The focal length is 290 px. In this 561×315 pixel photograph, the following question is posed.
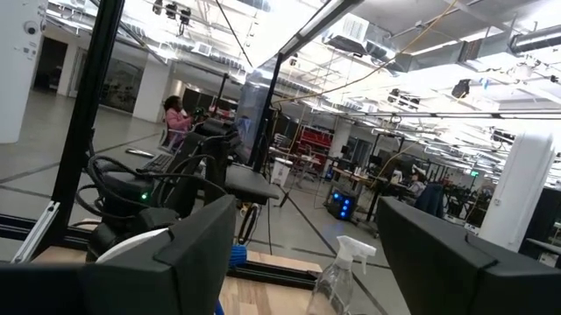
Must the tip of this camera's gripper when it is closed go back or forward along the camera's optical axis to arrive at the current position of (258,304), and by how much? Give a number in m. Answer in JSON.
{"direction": "forward", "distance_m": 0.591}

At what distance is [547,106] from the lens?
4.357 meters

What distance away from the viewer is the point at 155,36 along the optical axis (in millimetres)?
5279

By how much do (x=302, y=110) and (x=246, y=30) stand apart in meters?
1.755

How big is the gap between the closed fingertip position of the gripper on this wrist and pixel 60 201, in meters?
0.768

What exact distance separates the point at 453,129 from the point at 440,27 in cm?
250.1

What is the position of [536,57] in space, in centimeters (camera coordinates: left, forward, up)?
(-313.7, 349.2, 126.1)

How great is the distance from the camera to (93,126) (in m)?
0.672

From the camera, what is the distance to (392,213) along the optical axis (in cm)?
9.2

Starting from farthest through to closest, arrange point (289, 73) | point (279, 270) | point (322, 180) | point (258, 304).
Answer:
point (322, 180) → point (289, 73) → point (279, 270) → point (258, 304)

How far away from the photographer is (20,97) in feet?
11.578

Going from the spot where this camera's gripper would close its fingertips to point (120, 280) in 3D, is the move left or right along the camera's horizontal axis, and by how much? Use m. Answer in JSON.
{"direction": "left", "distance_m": 0.035}

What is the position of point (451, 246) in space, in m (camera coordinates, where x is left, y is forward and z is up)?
(-0.040, 0.066, -0.020)

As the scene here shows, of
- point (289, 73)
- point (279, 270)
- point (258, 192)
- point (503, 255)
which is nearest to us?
point (503, 255)

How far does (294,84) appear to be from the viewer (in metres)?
5.420

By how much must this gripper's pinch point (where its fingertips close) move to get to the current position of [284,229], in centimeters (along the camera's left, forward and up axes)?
(-3.7, 377.2, -93.5)

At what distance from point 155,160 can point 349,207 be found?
4474mm

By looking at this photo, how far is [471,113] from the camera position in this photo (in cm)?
522.3

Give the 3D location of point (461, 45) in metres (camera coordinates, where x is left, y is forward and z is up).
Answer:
(-2.383, 3.739, 1.514)

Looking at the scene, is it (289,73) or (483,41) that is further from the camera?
(289,73)

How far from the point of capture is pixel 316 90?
5426mm

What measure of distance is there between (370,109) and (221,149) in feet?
17.717

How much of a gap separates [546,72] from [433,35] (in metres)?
1.463

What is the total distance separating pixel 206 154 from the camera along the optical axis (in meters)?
0.558

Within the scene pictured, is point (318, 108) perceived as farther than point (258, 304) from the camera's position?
Yes

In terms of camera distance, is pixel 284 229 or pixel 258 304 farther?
pixel 284 229

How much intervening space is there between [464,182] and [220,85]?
16.369 ft
